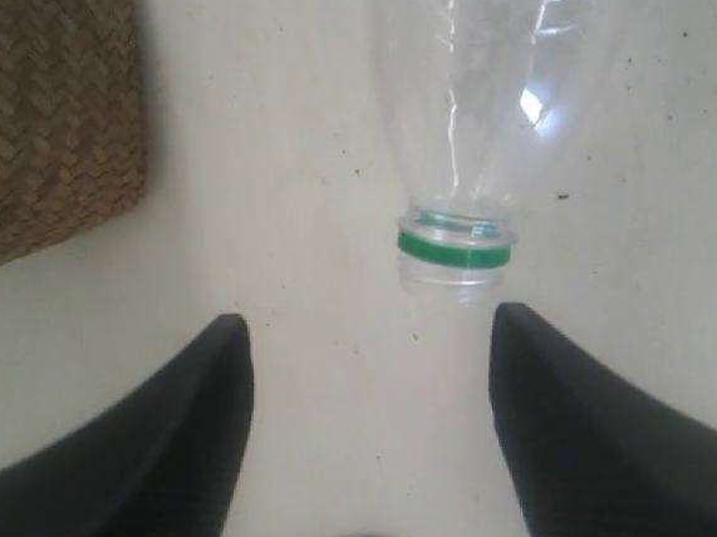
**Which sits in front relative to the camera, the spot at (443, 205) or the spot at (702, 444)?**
The spot at (702, 444).

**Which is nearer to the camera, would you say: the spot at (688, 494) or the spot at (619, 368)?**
The spot at (688, 494).

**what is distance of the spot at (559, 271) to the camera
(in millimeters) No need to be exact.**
Approx. 181 mm.

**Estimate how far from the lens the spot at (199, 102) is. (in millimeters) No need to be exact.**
Approx. 236 mm.

